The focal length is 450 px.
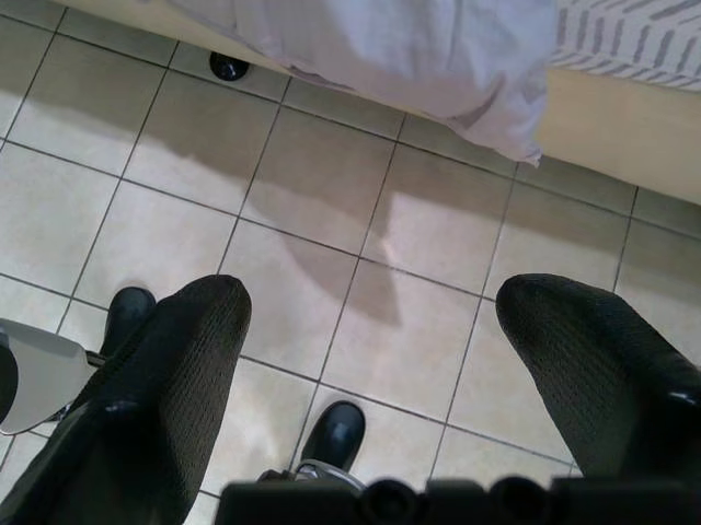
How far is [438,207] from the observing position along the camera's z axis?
0.67 metres

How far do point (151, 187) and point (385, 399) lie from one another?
46.7 centimetres

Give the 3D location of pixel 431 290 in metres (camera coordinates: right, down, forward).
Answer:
(0.117, 0.047, 0.654)

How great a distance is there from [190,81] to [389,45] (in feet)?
1.70

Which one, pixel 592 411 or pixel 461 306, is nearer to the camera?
pixel 592 411

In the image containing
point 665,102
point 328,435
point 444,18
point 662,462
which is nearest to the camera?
point 662,462

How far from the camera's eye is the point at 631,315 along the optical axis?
71 millimetres

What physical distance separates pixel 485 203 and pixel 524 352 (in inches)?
23.97

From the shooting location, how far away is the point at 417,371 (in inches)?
25.11

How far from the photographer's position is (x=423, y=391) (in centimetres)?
63.4

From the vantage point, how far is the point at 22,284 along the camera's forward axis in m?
0.65

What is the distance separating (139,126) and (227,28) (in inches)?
14.18

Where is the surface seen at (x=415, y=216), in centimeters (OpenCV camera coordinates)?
(9.6, -6.4, 66.7)

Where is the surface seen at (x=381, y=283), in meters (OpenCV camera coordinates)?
(0.044, 0.037, 0.654)

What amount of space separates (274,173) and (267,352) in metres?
0.27

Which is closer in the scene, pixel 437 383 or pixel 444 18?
pixel 444 18

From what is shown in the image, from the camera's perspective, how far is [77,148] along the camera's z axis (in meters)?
0.67

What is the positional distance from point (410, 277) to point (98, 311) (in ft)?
1.51

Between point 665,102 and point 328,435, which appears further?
point 328,435

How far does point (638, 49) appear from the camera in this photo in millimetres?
356

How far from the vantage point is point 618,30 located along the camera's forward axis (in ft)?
1.13

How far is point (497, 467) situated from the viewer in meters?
0.62

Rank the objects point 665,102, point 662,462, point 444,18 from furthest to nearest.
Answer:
point 665,102
point 444,18
point 662,462
